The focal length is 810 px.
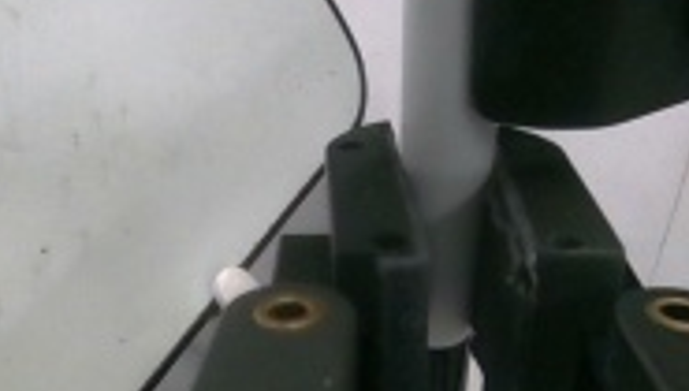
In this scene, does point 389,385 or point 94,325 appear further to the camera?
point 94,325

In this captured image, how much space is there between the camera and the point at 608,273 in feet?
0.270

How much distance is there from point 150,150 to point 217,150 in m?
0.023

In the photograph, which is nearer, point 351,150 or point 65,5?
point 351,150

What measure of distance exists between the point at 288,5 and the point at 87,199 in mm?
109

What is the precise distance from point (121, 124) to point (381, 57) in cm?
18.6

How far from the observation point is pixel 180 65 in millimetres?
237

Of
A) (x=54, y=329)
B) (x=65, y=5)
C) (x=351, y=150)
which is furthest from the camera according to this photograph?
(x=65, y=5)

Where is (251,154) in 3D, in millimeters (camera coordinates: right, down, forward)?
(-28, -12, 249)

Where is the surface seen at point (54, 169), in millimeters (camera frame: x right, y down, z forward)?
(-69, -6, 199)

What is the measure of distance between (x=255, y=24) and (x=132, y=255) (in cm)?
9.2

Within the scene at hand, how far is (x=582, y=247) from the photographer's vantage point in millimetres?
82

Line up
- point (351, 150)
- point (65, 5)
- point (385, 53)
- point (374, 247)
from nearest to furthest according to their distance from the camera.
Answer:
1. point (374, 247)
2. point (351, 150)
3. point (65, 5)
4. point (385, 53)

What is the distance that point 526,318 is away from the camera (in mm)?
84

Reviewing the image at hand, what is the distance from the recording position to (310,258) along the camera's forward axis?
3.82 inches

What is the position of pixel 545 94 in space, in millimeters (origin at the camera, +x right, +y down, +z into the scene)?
(23, -11, 92)

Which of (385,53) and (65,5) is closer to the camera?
(65,5)

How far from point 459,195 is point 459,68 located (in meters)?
0.016

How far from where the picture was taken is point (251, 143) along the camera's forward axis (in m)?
0.250

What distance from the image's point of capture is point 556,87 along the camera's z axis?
0.306 feet

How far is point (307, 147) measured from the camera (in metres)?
0.269

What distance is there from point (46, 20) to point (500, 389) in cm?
16.1

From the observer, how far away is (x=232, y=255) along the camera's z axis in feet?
0.765
